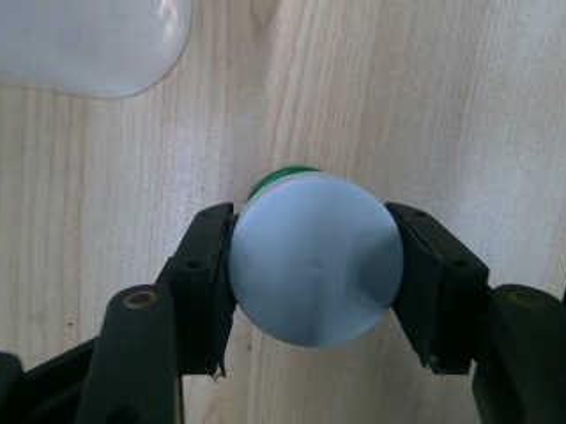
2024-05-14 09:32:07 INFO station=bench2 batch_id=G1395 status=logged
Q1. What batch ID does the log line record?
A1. The log line records batch ID G1395.

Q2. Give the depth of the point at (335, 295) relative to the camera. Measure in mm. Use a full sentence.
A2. In this image, the depth of the point at (335, 295) is roughly 86 millimeters.

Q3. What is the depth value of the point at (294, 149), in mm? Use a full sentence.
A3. The distance between the camera and the point at (294, 149) comes out to 136 millimeters.

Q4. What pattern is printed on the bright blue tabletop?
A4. The tabletop isn't bright blue; it is a light wood colour with a visible grain.

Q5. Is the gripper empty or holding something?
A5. Holding something

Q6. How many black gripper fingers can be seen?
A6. Two black gripper fingers can be seen.

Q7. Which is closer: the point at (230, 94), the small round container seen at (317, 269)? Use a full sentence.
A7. Measured from the camera, the closer of the point at (230, 94) and the small round container seen at (317, 269) is the small round container seen at (317, 269).

